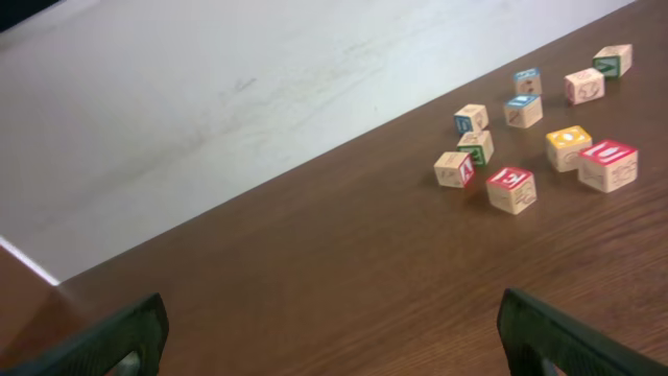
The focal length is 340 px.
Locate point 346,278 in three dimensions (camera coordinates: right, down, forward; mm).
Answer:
(11, 92, 349)

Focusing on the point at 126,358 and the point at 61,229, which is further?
the point at 61,229

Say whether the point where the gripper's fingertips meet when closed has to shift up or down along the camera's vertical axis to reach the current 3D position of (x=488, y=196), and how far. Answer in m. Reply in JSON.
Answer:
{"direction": "up", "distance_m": 0.025}

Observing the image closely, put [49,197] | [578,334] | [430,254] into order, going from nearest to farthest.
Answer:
[578,334] → [430,254] → [49,197]

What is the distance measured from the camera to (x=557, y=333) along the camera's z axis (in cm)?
7.1

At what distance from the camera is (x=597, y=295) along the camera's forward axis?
0.761ft

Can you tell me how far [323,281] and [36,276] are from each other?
643 millimetres

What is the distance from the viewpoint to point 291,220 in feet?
1.597

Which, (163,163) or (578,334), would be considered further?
(163,163)

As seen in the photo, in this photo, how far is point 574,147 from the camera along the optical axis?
322mm

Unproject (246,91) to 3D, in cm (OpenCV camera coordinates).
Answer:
(-14.8, -16.3, 56.6)

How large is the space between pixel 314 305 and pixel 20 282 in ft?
2.086

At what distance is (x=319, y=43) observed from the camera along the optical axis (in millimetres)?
551

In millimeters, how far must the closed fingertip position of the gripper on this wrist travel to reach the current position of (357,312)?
226

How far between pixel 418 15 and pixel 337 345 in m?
0.514

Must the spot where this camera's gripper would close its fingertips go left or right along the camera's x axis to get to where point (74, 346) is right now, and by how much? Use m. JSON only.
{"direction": "left", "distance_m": 0.049}

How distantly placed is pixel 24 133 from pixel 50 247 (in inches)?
8.80

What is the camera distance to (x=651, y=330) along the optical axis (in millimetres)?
203

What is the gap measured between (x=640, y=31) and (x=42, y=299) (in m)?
1.117

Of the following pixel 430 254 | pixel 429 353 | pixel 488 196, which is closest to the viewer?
pixel 429 353

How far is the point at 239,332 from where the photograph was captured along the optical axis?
349 millimetres

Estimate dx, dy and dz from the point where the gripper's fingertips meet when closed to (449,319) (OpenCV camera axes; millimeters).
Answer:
(90, 68, 169)

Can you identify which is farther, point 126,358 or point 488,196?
point 488,196

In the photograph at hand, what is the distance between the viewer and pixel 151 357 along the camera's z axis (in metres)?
0.087

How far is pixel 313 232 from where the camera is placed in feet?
1.446

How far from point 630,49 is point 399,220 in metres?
0.371

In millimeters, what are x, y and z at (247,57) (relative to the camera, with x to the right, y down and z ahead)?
(-141, -211, 544)
